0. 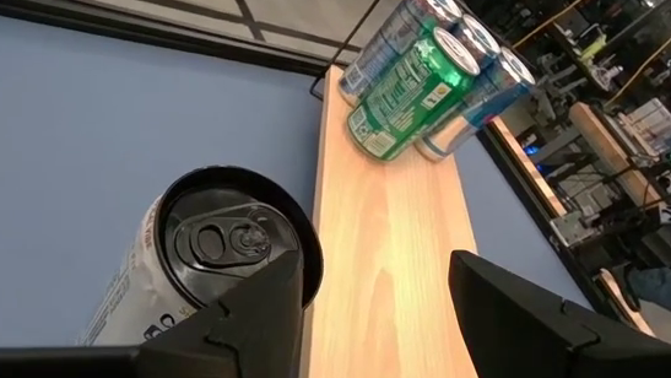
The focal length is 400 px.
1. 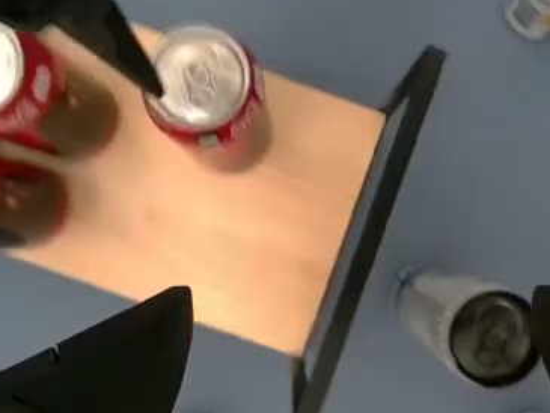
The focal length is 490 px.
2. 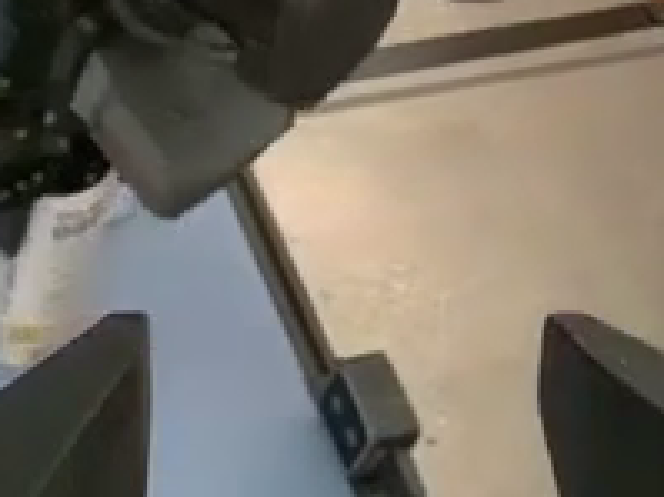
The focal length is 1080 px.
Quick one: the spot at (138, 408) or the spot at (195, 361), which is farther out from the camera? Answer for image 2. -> The spot at (195, 361) is the more distant one.
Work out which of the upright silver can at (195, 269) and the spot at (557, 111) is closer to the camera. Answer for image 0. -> The upright silver can at (195, 269).
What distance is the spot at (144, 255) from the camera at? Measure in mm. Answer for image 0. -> Close to 105 millimeters.
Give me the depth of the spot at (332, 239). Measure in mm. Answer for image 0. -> Roughly 296 millimeters from the viewpoint.
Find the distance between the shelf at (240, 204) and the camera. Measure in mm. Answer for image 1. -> The shelf at (240, 204) sits about 378 millimeters away.
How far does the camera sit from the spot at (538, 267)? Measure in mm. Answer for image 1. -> I'd estimate 403 millimeters.
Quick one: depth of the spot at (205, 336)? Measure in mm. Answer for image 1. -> Maybe 411 millimeters.
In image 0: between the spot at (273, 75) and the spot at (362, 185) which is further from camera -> The spot at (273, 75), I'd say.
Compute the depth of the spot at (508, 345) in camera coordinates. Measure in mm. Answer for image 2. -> Close to 1564 millimeters.
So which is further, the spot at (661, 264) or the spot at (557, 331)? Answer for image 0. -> The spot at (661, 264), by depth.
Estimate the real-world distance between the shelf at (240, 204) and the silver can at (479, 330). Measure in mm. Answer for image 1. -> About 197 millimeters.
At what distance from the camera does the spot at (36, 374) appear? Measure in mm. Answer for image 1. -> Its depth is about 68 millimeters.
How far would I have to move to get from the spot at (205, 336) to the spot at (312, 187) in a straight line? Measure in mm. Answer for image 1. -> Around 155 millimeters.
